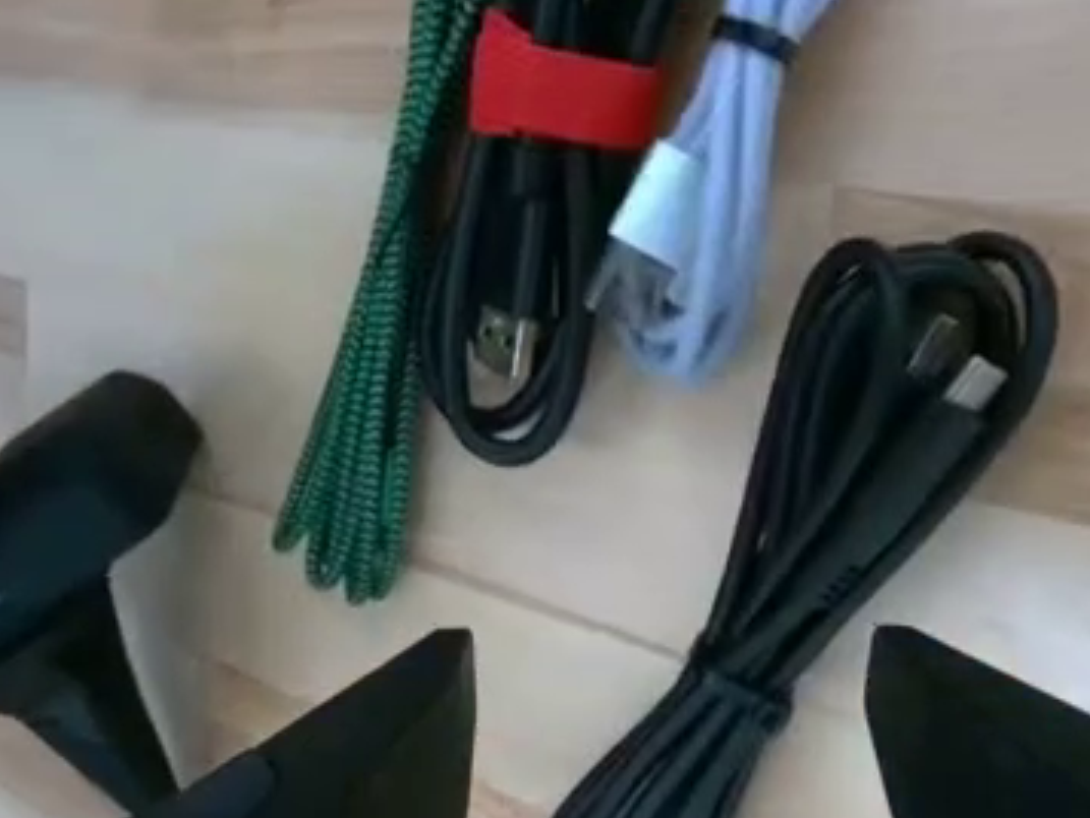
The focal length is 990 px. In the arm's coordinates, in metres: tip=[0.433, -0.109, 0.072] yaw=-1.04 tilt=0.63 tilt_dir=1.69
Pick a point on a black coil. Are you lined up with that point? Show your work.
Black coil: pixel (783, 602)
Spot straight below the gripper: (847, 592)
Gap right in the image: about -0.011 m
Gap up in the image: about -0.003 m
Image right, in the arm's axes = (cos(yaw), sin(yaw)) = (cos(-1.04), sin(-1.04)) = (0.506, -0.862)
Image up, in the arm's axes = (-sin(yaw), cos(yaw)) = (0.862, 0.506)
Move = gap right * image right + gap up * image up = -0.011 * (0.506, -0.862) + (-0.003) * (0.862, 0.506) = (-0.008, 0.008) m
Goal = tip + move = (0.433, -0.109) + (-0.008, 0.008) = (0.425, -0.101) m
Length of the move = sqrt((-0.008)^2 + 0.008^2) = 0.011 m
Lined up (within 0.02 m)? 0.011 < 0.02, so yes
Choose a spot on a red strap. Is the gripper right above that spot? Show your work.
Red strap: pixel (569, 86)
Spot straight below the gripper: (847, 592)
Gap right in the image: about -0.042 m
Gap up in the image: about 0.079 m
Image right, in the arm's axes = (cos(yaw), sin(yaw)) = (cos(-1.04), sin(-1.04)) = (0.506, -0.862)
Image up, in the arm's axes = (-sin(yaw), cos(yaw)) = (0.862, 0.506)
Move = gap right * image right + gap up * image up = -0.042 * (0.506, -0.862) + 0.079 * (0.862, 0.506) = (0.047, 0.076) m
Goal = tip + move = (0.433, -0.109) + (0.047, 0.076) = (0.480, -0.033) m
Length of the move = sqrt(0.047^2 + 0.076^2) = 0.089 m
Lined up (within 0.02 m)? 0.089 >= 0.02, so no
